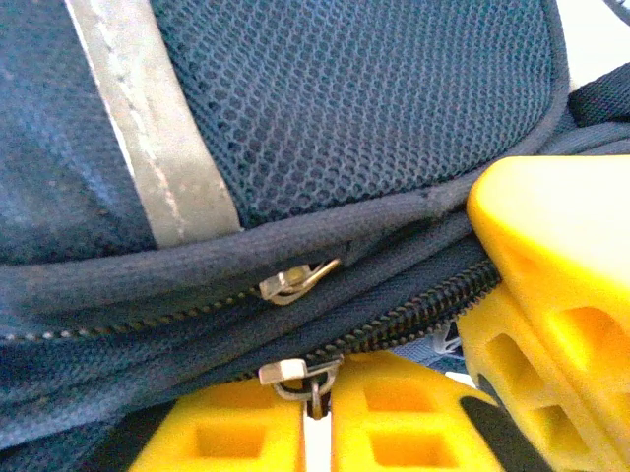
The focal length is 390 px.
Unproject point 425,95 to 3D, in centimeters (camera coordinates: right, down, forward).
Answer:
(2.3, -2.9, 8.0)

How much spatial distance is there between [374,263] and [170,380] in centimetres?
3.7

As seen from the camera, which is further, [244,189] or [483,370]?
[483,370]

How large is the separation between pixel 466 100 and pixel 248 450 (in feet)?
0.261

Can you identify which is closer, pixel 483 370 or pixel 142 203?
pixel 142 203

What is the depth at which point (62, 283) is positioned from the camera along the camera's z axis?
0.154 feet

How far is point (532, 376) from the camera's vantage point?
0.075m

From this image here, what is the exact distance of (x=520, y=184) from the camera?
0.066 m

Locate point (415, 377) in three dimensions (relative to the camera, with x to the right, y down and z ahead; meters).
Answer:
(0.019, 0.026, 0.070)

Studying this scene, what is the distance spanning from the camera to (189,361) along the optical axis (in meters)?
0.057

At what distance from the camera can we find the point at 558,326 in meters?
0.061

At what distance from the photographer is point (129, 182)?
5.4 centimetres

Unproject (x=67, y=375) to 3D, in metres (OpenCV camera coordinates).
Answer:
(-0.035, 0.020, 0.053)

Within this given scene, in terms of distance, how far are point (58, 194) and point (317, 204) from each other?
0.036 m

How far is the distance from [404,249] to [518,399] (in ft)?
0.125

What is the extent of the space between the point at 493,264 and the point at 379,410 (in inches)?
1.30

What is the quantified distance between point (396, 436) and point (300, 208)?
0.038m

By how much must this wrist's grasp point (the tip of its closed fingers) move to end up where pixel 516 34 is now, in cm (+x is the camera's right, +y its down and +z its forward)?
(5.0, -8.0, 0.2)

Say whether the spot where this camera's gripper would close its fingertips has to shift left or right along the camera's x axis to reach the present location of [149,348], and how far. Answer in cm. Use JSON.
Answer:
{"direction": "left", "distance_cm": 2.5}

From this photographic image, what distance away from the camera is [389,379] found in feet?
0.232

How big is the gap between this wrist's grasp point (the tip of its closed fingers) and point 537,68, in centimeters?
9.0

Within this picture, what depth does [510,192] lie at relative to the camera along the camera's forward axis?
0.066m

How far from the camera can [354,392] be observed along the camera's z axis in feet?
0.216
